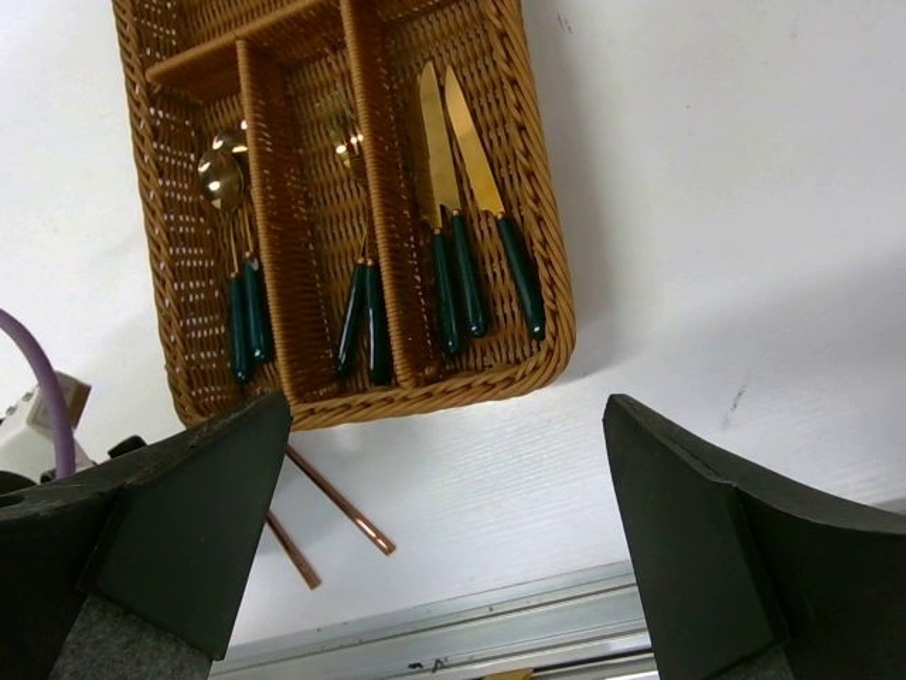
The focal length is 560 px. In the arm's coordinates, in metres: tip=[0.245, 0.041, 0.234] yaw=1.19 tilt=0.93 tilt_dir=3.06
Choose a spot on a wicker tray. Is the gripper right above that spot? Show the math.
Wicker tray: at (208, 64)
Spot straight below the gripper: (589, 366)
Offset right in the picture ~ -0.258 m
Offset up in the picture ~ 0.214 m
Picture right, in the arm's axes = (cos(yaw), sin(yaw)) = (cos(1.19), sin(1.19)) = (0.372, 0.928)
Picture up, in the arm's axes = (-sin(yaw), cos(yaw)) = (-0.928, 0.372)
Move = offset right * picture right + offset up * picture up = -0.258 * (0.372, 0.928) + 0.214 * (-0.928, 0.372) = (-0.295, -0.160) m
Goal = tip + move = (0.245, 0.041) + (-0.295, -0.160) = (-0.050, -0.119) m
Distance to move = sqrt((-0.295)**2 + (-0.160)**2) = 0.336 m
Lined up (within 0.02 m)? 0.336 >= 0.02, so no
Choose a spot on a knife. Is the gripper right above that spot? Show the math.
Knife: at (489, 199)
Spot straight below the gripper: (589, 366)
Offset right in the picture ~ -0.061 m
Offset up in the picture ~ 0.108 m
Picture right, in the arm's axes = (cos(yaw), sin(yaw)) = (cos(1.19), sin(1.19)) = (0.372, 0.928)
Picture up, in the arm's axes = (-sin(yaw), cos(yaw)) = (-0.928, 0.372)
Move = offset right * picture right + offset up * picture up = -0.061 * (0.372, 0.928) + 0.108 * (-0.928, 0.372) = (-0.123, -0.016) m
Goal = tip + move = (0.245, 0.041) + (-0.123, -0.016) = (0.122, 0.025) m
Distance to move = sqrt((-0.123)**2 + (-0.016)**2) = 0.124 m
Lined up (within 0.02 m)? 0.124 >= 0.02, so no
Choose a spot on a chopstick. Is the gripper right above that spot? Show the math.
Chopstick: at (350, 510)
Spot straight below the gripper: (589, 366)
Offset right in the picture ~ -0.175 m
Offset up in the picture ~ -0.111 m
Picture right, in the arm's axes = (cos(yaw), sin(yaw)) = (cos(1.19), sin(1.19)) = (0.372, 0.928)
Picture up, in the arm's axes = (-sin(yaw), cos(yaw)) = (-0.928, 0.372)
Move = offset right * picture right + offset up * picture up = -0.175 * (0.372, 0.928) + (-0.111) * (-0.928, 0.372) = (0.038, -0.204) m
Goal = tip + move = (0.245, 0.041) + (0.038, -0.204) = (0.283, -0.163) m
Distance to move = sqrt(0.038**2 + (-0.204)**2) = 0.208 m
Lined up (within 0.02 m)? 0.208 >= 0.02, so no
